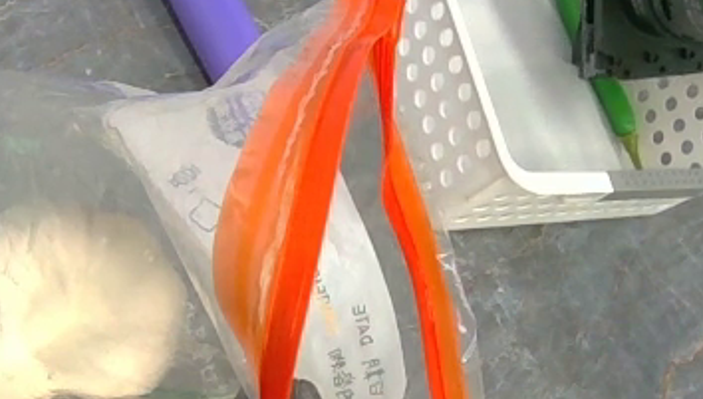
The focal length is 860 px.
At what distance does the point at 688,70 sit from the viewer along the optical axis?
489 millimetres

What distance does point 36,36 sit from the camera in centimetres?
39.6

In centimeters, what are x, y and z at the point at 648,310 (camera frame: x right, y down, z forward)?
(17.8, 6.8, 52.6)

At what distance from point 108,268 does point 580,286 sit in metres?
0.340

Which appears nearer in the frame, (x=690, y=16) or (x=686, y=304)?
(x=690, y=16)

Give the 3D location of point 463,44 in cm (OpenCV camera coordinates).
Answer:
(5.0, -7.0, 40.8)

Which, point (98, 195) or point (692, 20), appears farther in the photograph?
point (692, 20)

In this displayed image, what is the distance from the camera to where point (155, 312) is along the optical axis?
0.768 feet

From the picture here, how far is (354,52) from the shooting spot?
15.0cm

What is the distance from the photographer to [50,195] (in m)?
0.233

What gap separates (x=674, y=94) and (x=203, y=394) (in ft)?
1.372

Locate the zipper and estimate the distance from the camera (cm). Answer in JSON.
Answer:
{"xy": [300, 195], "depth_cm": 12.3}

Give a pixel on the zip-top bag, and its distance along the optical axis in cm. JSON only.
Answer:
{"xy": [34, 213], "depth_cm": 23.1}

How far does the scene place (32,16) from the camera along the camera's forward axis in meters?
0.400

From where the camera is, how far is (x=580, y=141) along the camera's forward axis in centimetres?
55.5

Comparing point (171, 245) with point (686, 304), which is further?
point (686, 304)

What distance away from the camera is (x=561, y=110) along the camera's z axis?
55.8cm

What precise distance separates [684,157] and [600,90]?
0.068 meters

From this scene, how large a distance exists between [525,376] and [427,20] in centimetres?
19.0
